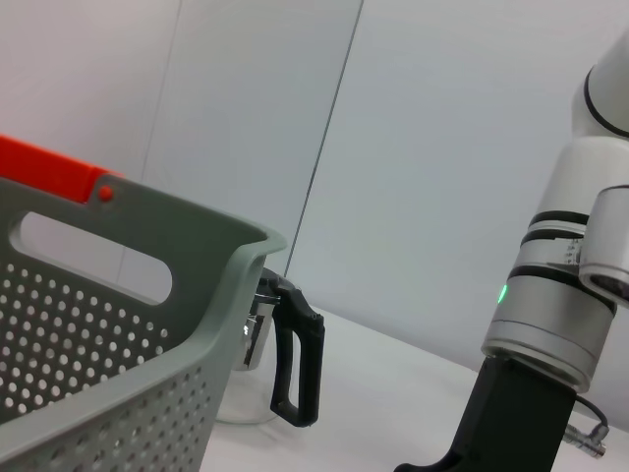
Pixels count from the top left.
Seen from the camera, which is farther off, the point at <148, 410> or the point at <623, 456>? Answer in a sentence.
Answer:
Of the point at <148, 410> and the point at <623, 456>, the more remote from the camera is the point at <623, 456>.
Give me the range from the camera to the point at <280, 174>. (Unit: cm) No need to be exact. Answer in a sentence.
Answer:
The estimated depth of the point at <280, 174> from the camera is 88 centimetres.
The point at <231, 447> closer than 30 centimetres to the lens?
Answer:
No
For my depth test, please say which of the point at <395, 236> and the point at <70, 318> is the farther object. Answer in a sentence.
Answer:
From the camera's viewpoint, the farther of the point at <395, 236> and the point at <70, 318> is the point at <395, 236>.
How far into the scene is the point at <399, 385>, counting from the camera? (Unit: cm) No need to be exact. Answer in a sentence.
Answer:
Along the camera's viewing axis, the point at <399, 385> is 70 centimetres out.
